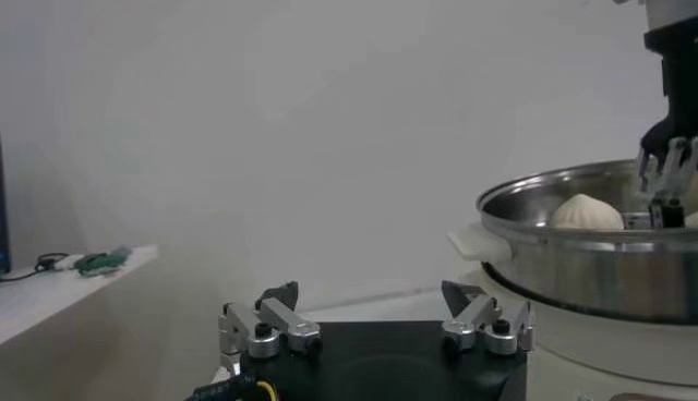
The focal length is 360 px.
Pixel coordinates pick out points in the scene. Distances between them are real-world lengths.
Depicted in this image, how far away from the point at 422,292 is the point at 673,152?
49.8cm

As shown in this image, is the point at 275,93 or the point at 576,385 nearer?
the point at 576,385

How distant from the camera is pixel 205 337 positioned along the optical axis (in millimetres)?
771

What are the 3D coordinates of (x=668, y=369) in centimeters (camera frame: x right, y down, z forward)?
(24.5, 12.9, 27.6)

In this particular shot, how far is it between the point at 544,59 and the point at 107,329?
3.401ft

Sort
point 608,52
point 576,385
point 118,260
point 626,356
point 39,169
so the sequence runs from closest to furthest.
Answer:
point 626,356 → point 576,385 → point 118,260 → point 608,52 → point 39,169

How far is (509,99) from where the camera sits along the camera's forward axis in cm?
63.3

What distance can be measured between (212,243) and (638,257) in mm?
686

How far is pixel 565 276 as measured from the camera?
29.7 centimetres

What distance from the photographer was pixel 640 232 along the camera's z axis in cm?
25.1

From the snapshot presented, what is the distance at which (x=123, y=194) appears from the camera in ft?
2.38

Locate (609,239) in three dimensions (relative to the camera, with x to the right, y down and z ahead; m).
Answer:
(0.191, 0.026, 0.263)

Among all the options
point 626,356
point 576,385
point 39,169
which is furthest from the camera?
point 39,169

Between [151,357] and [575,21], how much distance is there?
1.07 metres

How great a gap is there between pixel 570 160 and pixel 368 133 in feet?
1.22

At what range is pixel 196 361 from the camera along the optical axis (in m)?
0.78

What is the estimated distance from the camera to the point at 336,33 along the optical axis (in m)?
0.64

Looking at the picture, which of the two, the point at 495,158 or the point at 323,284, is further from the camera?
the point at 323,284

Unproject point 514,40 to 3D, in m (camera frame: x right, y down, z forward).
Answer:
(0.280, -0.282, 0.614)

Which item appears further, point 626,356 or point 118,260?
point 118,260

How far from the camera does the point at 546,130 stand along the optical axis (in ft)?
2.09

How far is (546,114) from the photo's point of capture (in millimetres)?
633

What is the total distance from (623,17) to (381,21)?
0.41 meters
